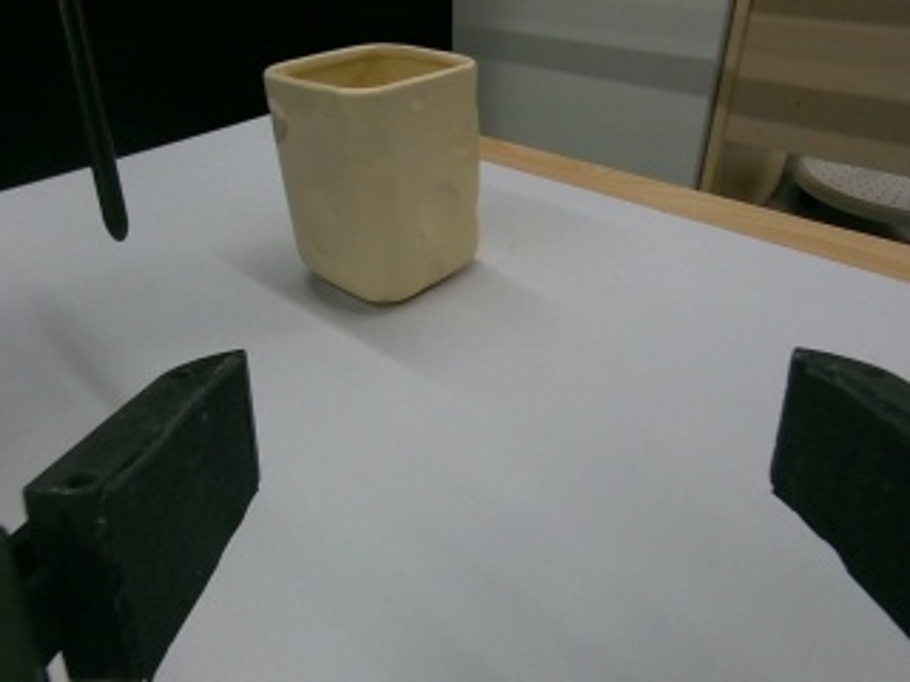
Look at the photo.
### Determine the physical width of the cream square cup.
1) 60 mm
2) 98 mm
2

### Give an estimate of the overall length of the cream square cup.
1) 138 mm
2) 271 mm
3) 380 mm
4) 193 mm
1

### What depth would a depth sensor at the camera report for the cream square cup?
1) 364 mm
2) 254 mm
2

